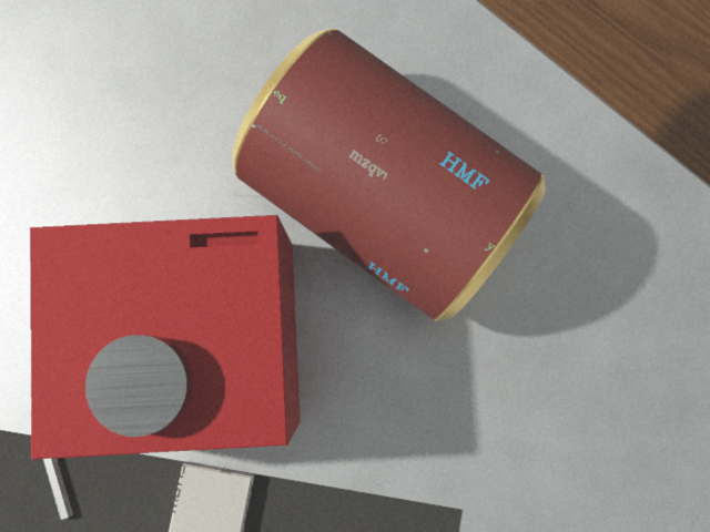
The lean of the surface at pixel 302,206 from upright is 26°.
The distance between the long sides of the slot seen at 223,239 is 0.5 cm.
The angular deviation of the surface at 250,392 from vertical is 90°.
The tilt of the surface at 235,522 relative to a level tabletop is 1°.
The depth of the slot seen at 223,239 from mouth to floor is 0.5 cm.
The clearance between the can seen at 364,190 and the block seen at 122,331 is 0.6 cm.
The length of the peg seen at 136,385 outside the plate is 1.1 cm.
